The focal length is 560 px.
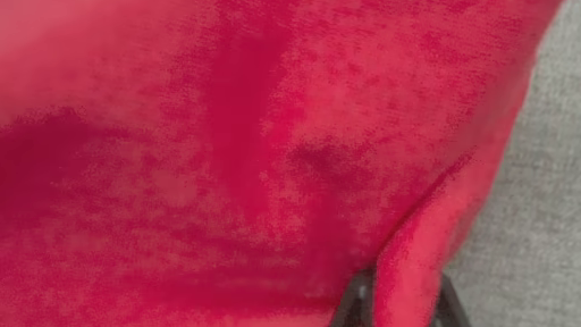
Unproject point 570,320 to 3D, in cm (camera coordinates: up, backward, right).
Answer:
(-2.8, -9.1, 4.9)

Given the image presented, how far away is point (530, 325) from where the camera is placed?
9.2 centimetres

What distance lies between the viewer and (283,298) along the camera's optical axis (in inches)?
3.88

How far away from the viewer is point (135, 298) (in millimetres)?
99

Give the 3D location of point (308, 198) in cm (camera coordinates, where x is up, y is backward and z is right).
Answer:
(-0.6, -9.3, 0.3)

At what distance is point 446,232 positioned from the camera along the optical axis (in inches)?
3.58

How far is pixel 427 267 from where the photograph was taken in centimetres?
8.7

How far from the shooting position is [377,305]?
85 mm

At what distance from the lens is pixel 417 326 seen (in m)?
0.078

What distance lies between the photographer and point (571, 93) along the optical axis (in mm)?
121

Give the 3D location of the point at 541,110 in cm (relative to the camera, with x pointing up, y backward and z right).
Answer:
(1.2, -12.0, 5.6)

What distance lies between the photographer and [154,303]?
0.100 metres
